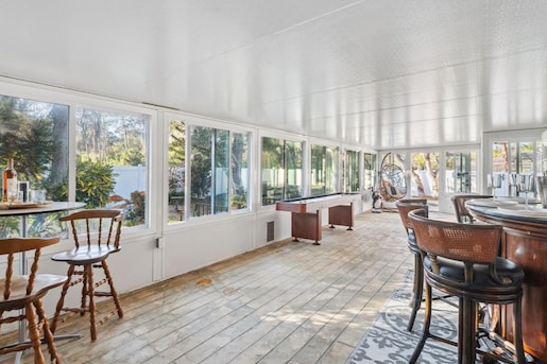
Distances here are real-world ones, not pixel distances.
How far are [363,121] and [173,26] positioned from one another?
12.5 ft

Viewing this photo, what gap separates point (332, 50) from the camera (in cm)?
194

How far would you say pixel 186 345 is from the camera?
2.39 metres

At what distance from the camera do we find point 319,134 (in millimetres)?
6586

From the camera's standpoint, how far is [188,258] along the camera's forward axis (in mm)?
4150

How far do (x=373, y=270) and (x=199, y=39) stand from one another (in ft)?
12.2

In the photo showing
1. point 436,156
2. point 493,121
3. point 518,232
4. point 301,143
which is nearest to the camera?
point 518,232

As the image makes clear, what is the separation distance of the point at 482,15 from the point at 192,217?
12.6 ft

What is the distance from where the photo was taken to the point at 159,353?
2268 millimetres

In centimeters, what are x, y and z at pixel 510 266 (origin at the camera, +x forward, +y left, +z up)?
(178, -140, -50)

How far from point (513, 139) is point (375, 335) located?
561 cm

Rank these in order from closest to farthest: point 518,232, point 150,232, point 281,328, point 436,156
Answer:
point 518,232
point 281,328
point 150,232
point 436,156

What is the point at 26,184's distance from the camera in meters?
2.21

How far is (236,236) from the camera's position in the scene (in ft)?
16.2

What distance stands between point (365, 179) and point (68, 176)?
900cm

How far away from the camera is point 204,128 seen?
448 centimetres

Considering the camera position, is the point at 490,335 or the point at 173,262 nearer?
the point at 490,335

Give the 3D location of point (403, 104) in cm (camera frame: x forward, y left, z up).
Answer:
(350, -155, 94)

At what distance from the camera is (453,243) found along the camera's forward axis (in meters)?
1.59

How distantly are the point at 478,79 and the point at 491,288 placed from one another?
182cm

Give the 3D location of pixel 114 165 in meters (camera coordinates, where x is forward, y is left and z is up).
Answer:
(3.44, 1.87, 0.21)

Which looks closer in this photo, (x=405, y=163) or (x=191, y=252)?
(x=191, y=252)

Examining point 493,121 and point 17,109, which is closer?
point 17,109
